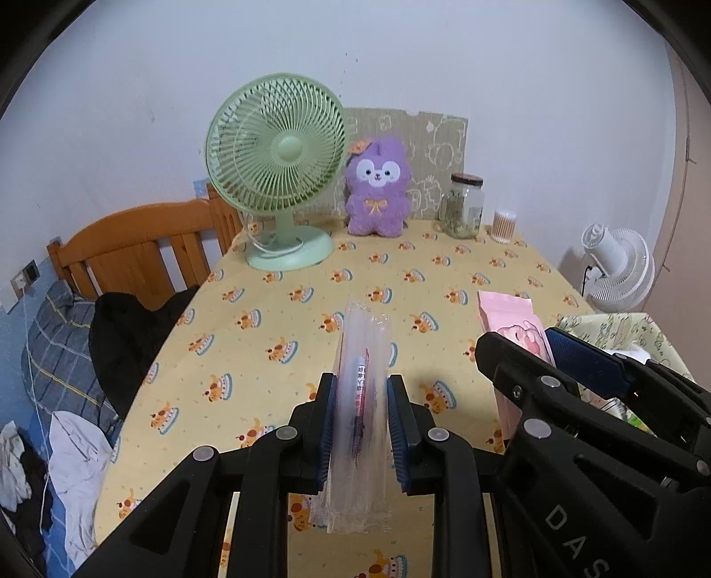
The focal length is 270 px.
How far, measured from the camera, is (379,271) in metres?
0.446

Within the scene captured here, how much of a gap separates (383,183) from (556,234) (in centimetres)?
59.2

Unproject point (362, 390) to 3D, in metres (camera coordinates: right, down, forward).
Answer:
(0.002, 0.031, 0.106)

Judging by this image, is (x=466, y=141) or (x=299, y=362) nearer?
(x=299, y=362)

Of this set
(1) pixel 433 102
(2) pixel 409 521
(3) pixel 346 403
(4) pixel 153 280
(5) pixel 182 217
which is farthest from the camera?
(4) pixel 153 280

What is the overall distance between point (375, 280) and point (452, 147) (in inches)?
16.09

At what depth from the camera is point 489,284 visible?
0.418m

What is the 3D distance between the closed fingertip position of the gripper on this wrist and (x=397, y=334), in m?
0.207

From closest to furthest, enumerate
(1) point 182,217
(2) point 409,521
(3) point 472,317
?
(2) point 409,521 < (3) point 472,317 < (1) point 182,217

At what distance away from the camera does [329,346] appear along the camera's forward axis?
1.037 ft

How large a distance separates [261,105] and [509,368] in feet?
1.236

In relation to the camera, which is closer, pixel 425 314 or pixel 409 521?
pixel 409 521

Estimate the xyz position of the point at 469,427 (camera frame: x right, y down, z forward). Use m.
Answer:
(0.105, 0.109, 0.228)

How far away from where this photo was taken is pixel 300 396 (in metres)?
0.260

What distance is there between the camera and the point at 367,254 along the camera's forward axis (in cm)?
49.9

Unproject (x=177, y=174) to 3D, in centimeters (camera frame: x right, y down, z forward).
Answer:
(-46.2, -34.9, 52.3)

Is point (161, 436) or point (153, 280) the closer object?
point (161, 436)

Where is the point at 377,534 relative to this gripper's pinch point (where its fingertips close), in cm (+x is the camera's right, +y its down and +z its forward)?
(1.4, 13.3, 2.5)

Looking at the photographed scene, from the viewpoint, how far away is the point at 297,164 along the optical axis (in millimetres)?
325

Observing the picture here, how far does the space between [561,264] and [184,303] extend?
1217 mm

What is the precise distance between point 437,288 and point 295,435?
1.209 ft

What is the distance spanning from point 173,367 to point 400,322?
11.66 inches

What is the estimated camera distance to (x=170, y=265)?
669 millimetres

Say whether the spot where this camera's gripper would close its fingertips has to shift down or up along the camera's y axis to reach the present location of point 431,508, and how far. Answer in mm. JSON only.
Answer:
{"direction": "down", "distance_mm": 121}

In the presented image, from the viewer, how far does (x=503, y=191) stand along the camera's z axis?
60.2cm

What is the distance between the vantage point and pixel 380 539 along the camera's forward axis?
0.497 feet

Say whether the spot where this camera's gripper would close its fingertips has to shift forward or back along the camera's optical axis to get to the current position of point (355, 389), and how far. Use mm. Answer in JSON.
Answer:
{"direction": "back", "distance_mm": 25}
